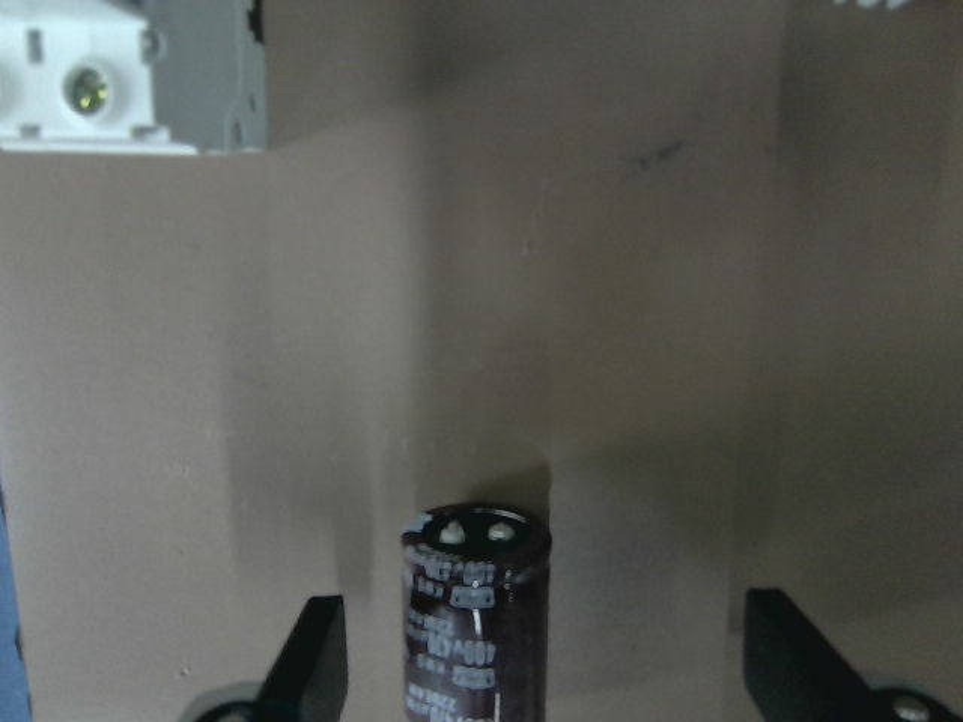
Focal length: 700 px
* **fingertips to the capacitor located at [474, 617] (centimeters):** 3.7
